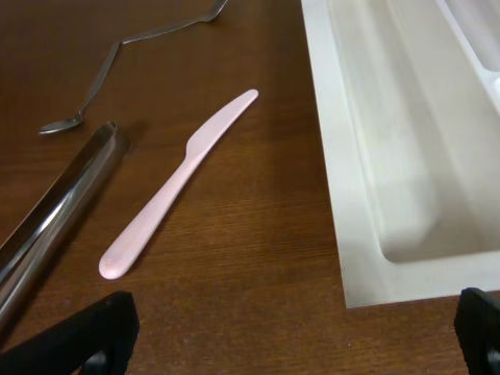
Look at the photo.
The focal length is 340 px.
<question>Is the pink knife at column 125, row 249 to the gripper's left or to its right?</question>
<answer>For the pink knife, it's left.</answer>
<question>Is the gripper going to be short of the pink knife even after moving 5.9 cm in the direction it points?</question>
<answer>yes</answer>
